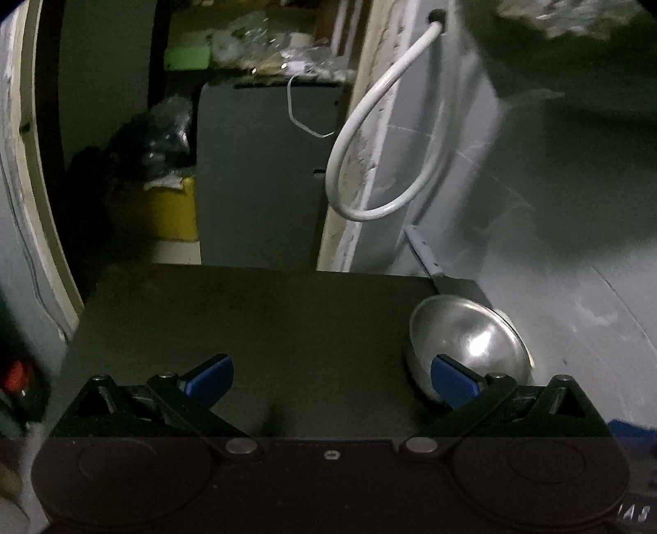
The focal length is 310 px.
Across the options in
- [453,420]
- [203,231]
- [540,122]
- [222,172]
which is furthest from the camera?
[203,231]

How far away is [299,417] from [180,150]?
1380 millimetres

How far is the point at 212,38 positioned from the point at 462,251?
1.59m

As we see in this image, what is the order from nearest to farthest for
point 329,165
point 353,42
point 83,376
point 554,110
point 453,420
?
point 453,420 < point 83,376 < point 554,110 < point 329,165 < point 353,42

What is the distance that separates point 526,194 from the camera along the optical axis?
297mm

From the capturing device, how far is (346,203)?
1.908 ft

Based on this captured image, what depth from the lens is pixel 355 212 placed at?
18.66 inches

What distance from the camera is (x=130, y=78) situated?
40.57 inches

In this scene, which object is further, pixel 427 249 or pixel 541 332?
pixel 427 249

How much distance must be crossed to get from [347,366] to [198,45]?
1.70m

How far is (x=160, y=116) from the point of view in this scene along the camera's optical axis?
1.15 metres

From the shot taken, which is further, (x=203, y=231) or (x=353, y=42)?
(x=203, y=231)

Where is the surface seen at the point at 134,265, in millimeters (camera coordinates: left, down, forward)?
(227, -19, 296)

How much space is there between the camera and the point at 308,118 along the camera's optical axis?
2.534ft

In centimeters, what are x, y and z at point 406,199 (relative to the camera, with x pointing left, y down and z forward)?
(-12.0, -13.5, 48.0)

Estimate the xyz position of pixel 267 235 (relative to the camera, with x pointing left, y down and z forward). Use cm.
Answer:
(22.1, -15.5, 101.5)

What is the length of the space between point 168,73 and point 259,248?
1.15m

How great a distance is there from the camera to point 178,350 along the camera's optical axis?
235 millimetres

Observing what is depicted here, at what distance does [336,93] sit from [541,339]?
794 mm

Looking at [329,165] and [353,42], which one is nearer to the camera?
[329,165]

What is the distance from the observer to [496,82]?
0.633ft

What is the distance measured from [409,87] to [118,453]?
552 mm

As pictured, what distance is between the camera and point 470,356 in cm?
26.2
